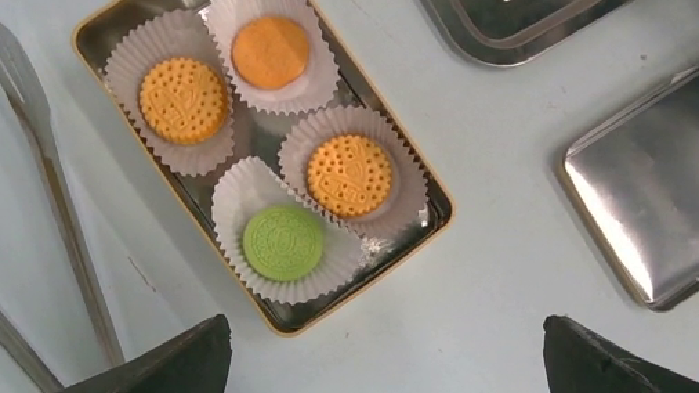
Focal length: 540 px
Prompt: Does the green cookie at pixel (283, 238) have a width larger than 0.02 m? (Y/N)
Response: Y.

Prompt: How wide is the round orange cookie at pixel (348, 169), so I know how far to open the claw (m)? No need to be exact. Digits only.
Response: 0.05

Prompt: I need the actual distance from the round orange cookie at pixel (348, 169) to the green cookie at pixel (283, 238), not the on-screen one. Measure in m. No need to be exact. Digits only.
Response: 0.05

